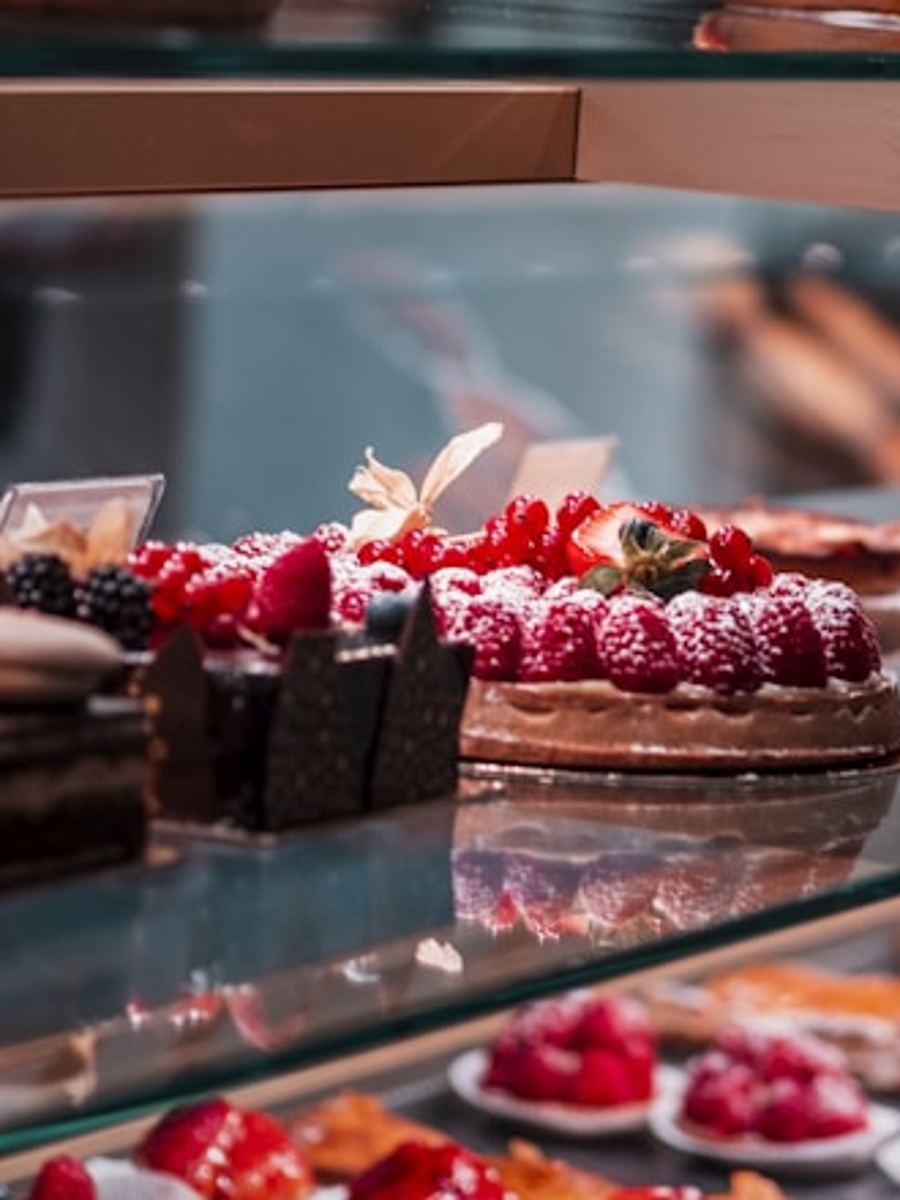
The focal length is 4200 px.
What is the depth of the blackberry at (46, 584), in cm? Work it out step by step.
Edge pixels: (8, 583), (77, 583)
Actual size ≈ 3.4 cm
Size in pixels = 77 - 8 = 69 px
Depth = focal length * actual size / size in pixels = 4200 * 3.4 / 69 = 207.0 cm
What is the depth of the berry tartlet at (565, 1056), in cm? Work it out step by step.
Edge pixels: (448, 1069), (656, 1069)
Actual size ≈ 23.6 cm
Size in pixels = 656 - 448 = 208 px
Depth = focal length * actual size / size in pixels = 4200 * 23.6 / 208 = 476.5 cm
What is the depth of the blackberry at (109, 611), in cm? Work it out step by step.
Edge pixels: (122, 565), (123, 648)
Actual size ≈ 4.1 cm
Size in pixels = sqrt((123 - 122)^2 + (648 - 565)^2) = 83 px
Depth = focal length * actual size / size in pixels = 4200 * 4.1 / 83 = 207.5 cm
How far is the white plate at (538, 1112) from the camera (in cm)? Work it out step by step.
Edge pixels: (446, 1078), (650, 1110)
Actual size ≈ 22.9 cm
Size in pixels = sqrt((650 - 446)^2 + (1110 - 1078)^2) = 206 px
Depth = focal length * actual size / size in pixels = 4200 * 22.9 / 206 = 466.9 cm
